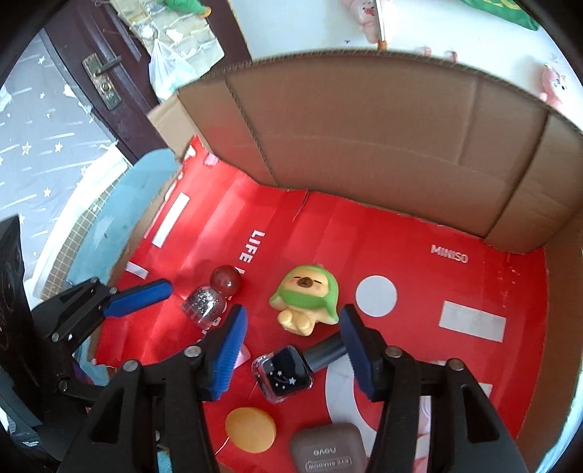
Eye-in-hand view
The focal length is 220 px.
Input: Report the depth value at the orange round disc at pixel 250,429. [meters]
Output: Around 0.114 m.
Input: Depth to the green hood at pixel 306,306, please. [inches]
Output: Maybe 5.1 in.
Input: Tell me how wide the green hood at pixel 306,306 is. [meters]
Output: I'd put it at 0.041 m.
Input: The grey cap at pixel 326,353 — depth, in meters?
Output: Estimated at 0.129 m.
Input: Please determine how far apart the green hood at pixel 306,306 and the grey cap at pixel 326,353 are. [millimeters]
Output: About 34 mm.
